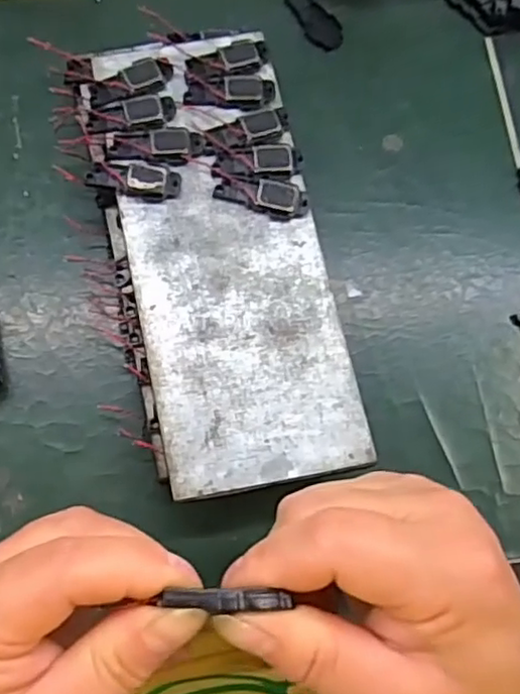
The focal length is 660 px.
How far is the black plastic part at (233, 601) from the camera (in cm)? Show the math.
Endpoints: (153, 602), (295, 602)
True size ≈ 4.0 cm
Apparent size = 295 - 153 = 142 px
Depth = focal length · true size / apparent size = 660 · 4.0 / 142 = 18.6 cm
